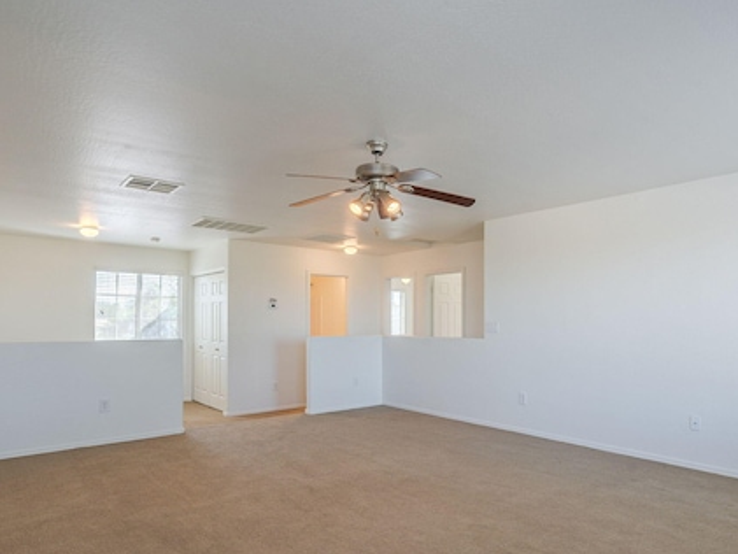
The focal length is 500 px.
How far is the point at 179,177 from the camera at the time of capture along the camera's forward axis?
4.46m

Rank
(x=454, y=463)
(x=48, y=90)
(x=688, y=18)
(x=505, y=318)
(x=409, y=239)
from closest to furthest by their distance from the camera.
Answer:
(x=688, y=18) → (x=48, y=90) → (x=454, y=463) → (x=505, y=318) → (x=409, y=239)

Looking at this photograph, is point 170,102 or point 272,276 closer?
point 170,102

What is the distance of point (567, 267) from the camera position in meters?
5.13

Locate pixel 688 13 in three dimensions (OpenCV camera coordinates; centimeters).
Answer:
(130, -106, 199)

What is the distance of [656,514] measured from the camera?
3.02 m

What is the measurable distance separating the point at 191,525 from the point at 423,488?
5.29 feet

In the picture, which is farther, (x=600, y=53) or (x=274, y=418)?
(x=274, y=418)

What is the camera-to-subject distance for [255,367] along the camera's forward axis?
762 centimetres

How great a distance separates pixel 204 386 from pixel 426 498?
5.85 m

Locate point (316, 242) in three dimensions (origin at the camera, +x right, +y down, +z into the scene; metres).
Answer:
(-0.76, -0.49, 7.74)

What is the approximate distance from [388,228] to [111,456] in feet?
12.7

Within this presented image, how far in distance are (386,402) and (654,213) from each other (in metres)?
4.63

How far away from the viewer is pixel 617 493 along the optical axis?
11.3 ft

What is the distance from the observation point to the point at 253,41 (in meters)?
2.35

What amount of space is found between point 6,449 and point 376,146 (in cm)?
449

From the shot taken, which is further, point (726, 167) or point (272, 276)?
point (272, 276)

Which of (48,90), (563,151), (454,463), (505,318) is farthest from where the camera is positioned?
(505,318)

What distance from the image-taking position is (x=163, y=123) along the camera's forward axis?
330cm

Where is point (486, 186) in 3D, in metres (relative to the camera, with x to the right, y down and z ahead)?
(1.07, -0.80, 4.47)

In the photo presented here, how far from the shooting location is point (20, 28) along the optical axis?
2.34m

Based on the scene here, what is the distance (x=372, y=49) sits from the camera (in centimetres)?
238

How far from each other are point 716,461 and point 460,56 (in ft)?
12.7
